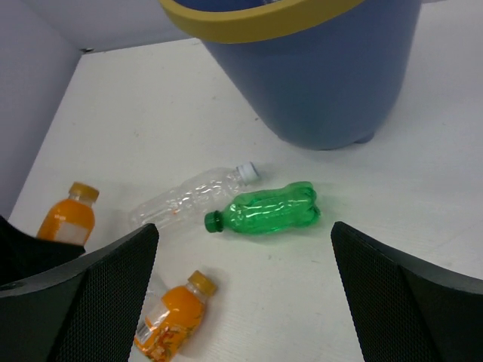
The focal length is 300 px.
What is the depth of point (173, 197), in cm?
44.1
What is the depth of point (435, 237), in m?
0.348
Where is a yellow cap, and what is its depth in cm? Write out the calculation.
Pixel: (205, 286)
Endpoints: (192, 274), (213, 293)
Size in pixels = sqrt((213 - 192)^2 + (293 - 274)^2) = 28 px
Real size: about 3.8 cm
Depth = focal length * real size / size in pixels = 300 * 3.8 / 28 = 40.7 cm
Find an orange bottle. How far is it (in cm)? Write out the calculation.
Pixel: (168, 326)
Endpoints: (160, 302), (194, 331)
Size in pixels = sqrt((194 - 160)^2 + (331 - 302)^2) = 45 px
Real size: about 5.8 cm
Depth = focal length * real size / size in pixels = 300 * 5.8 / 45 = 38.7 cm
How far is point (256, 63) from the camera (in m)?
0.248
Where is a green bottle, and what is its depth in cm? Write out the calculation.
Pixel: (266, 211)
Endpoints: (204, 223), (315, 201)
Size in pixels = sqrt((315 - 204)^2 + (223 - 201)^2) = 113 px
Real size: about 15.8 cm
Depth = focal length * real size / size in pixels = 300 * 15.8 / 113 = 41.9 cm
